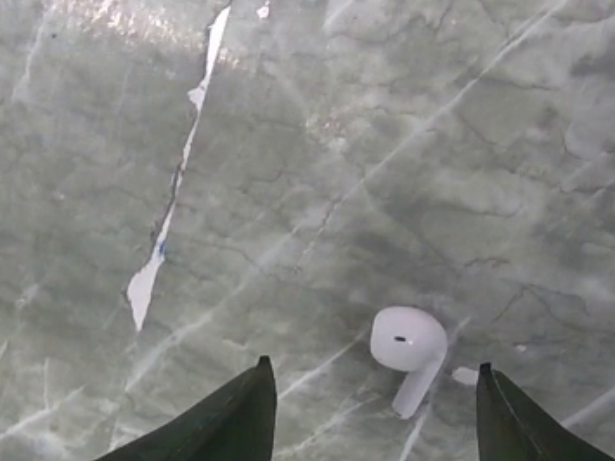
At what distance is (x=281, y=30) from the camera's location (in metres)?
0.15

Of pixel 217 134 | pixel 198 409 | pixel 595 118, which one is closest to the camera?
pixel 198 409

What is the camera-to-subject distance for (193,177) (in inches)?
6.65

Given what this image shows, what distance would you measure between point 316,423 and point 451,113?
0.09 meters

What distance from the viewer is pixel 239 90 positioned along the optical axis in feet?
0.52

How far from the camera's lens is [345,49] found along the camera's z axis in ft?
0.48

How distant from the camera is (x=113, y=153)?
0.17m

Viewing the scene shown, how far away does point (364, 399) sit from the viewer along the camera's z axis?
0.18 meters

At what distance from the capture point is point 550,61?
0.14 m

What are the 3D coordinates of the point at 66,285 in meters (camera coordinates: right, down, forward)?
(-0.064, 0.015, 0.191)

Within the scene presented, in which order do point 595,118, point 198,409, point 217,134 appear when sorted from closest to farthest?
1. point 198,409
2. point 595,118
3. point 217,134

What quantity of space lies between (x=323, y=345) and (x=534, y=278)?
0.06 meters

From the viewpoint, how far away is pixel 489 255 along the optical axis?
153 millimetres

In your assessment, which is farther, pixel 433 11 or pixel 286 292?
pixel 286 292

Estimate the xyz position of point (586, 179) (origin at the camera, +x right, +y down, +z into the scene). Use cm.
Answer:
(6.0, -1.1, 14.1)

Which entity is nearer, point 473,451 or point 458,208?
point 458,208

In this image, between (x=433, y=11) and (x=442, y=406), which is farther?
(x=442, y=406)

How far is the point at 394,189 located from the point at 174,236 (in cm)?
5.8

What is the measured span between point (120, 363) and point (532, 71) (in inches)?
5.25

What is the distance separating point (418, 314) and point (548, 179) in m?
0.04

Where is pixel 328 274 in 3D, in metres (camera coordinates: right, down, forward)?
(0.005, 0.011, 0.167)

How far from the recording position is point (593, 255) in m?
0.15

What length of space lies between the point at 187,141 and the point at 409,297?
6.4 cm
